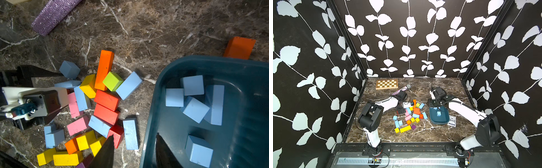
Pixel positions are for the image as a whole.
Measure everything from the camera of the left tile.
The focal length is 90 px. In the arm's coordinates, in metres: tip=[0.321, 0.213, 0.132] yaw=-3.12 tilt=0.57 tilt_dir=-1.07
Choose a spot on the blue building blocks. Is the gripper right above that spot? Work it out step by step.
Blue building blocks: pixel (194, 108)
Going straight down, the gripper lands at: (148, 112)
Gap right in the picture ≈ 0.079 m
Gap up in the picture ≈ 0.019 m
Picture right, in the arm's axes = (cos(yaw), sin(yaw)) = (cos(-3.12), sin(-3.12)) = (-1.000, -0.022)
Picture up, in the arm's axes = (-sin(yaw), cos(yaw)) = (0.022, -1.000)
Move = gap right × picture right + gap up × picture up = 0.079 × (-1.000, -0.022) + 0.019 × (0.022, -1.000) = (-0.079, -0.021) m
Target = tip + move = (0.321, 0.213) + (-0.079, -0.021) = (0.242, 0.192) m
Length of the move = √((-0.079)² + (-0.021)²) = 0.082 m
Lined up (within 0.02 m)? 0.082 ≥ 0.02, so no
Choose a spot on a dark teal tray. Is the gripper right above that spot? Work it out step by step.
Dark teal tray: pixel (218, 60)
Going straight down, the gripper lands at: (148, 112)
Gap right in the picture ≈ 0.097 m
Gap up in the picture ≈ 0.084 m
Picture right, in the arm's axes = (cos(yaw), sin(yaw)) = (cos(-3.12), sin(-3.12)) = (-1.000, -0.022)
Picture up, in the arm's axes = (-sin(yaw), cos(yaw)) = (0.022, -1.000)
Move = gap right × picture right + gap up × picture up = 0.097 × (-1.000, -0.022) + 0.084 × (0.022, -1.000) = (-0.095, -0.086) m
Target = tip + move = (0.321, 0.213) + (-0.095, -0.086) = (0.226, 0.127) m
Length of the move = √((-0.095)² + (-0.086)²) = 0.128 m
Lined up (within 0.02 m)? 0.128 ≥ 0.02, so no
